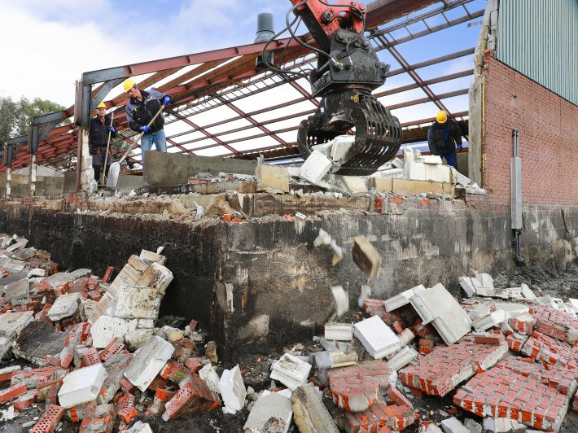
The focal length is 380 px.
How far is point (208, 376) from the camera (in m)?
2.79
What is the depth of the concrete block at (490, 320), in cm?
382.6
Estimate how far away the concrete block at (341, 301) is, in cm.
373.4
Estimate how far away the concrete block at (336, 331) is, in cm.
335.0
